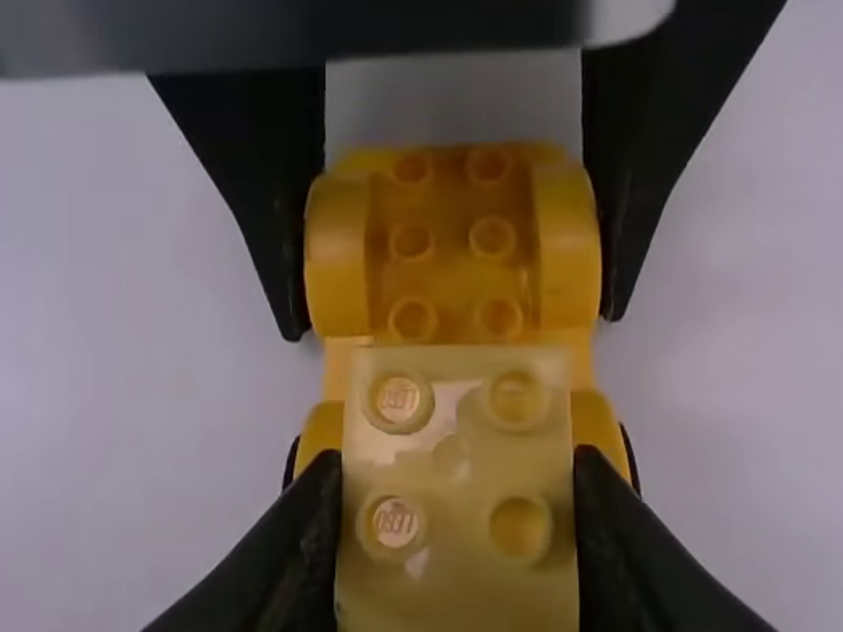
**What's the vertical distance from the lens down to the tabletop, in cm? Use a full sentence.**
The lens's height over the tabletop is 14.0 cm.

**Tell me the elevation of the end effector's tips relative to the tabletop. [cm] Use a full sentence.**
To bring its tips level with the tabletop, the hand must descend 3.9 cm.

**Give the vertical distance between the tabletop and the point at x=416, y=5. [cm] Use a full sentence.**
The point at x=416, y=5 is 10.0 cm above the tabletop.

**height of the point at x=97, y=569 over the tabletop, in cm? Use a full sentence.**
Relative to the tabletop, the height of the point at x=97, y=569 is 0.0 cm.

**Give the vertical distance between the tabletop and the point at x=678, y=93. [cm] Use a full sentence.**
Measured up from the tabletop, the point at x=678, y=93 is at 6.3 cm.

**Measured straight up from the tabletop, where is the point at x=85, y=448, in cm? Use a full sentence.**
The point at x=85, y=448 is 0.0 cm above the tabletop.

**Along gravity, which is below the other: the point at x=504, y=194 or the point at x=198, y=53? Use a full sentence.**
The one that's lower is the point at x=504, y=194.

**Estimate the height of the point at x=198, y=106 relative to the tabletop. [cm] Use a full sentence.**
Measured up from the tabletop, the point at x=198, y=106 is at 5.9 cm.

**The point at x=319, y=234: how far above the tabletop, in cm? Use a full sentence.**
The point at x=319, y=234 is 3.7 cm above the tabletop.

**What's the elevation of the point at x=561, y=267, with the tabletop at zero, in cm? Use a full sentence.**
Relative to the tabletop, the height of the point at x=561, y=267 is 3.6 cm.

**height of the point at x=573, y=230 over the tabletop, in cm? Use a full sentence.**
Relative to the tabletop, the height of the point at x=573, y=230 is 3.9 cm.

